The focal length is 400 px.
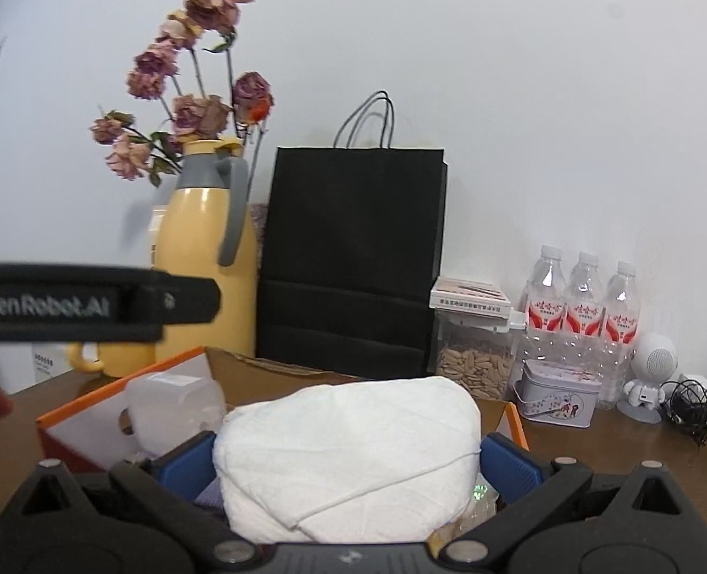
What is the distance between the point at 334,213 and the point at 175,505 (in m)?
0.51

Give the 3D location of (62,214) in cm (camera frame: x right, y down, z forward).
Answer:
(-81.5, -23.6, 89.1)

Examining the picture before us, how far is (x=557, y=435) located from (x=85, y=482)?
496 millimetres

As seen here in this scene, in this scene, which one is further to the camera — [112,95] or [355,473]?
[112,95]

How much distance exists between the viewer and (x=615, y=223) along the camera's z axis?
0.53 m

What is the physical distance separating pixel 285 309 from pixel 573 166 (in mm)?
501

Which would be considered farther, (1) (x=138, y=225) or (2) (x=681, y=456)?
(1) (x=138, y=225)

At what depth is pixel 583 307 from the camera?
0.51 meters

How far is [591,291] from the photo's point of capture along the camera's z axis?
20.70 inches

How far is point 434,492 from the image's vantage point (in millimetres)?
94

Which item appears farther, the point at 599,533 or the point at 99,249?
the point at 99,249

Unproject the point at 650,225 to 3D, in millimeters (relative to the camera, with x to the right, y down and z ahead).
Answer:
(477, -118, 506)

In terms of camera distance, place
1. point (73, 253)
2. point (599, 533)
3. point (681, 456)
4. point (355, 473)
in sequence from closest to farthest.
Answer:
1. point (599, 533)
2. point (355, 473)
3. point (681, 456)
4. point (73, 253)

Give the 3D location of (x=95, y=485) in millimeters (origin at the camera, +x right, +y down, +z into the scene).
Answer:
(-60, 43, 68)

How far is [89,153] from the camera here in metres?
0.84

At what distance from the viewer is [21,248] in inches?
38.66

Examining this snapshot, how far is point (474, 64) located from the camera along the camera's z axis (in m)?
0.57

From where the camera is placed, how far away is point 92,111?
0.83 m

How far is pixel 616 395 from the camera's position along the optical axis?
500 mm

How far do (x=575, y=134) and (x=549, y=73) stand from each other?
4.48 inches

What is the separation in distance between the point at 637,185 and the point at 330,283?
1.707 ft

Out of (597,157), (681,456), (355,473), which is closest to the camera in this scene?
(355,473)

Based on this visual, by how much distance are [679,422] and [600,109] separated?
51.6 cm
